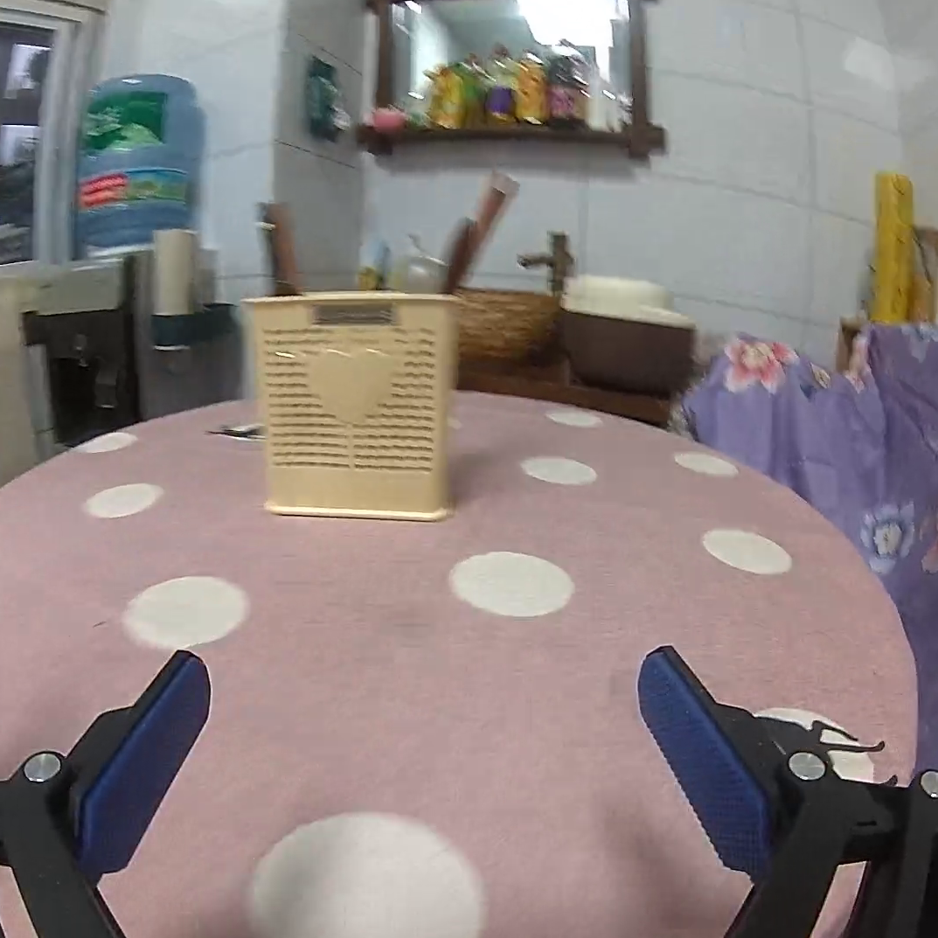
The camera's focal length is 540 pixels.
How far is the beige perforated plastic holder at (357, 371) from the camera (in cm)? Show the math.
Real span ~ 13.1 cm
Edges: (260, 406), (448, 406)
Span in pixels = 448 - 260 = 188 px
Distance from the camera = focal length * real span / span in pixels = 540 * 13.1 / 188 = 37.6 cm
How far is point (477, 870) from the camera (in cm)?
14.5
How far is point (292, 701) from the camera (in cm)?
21.8
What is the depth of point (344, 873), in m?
0.14
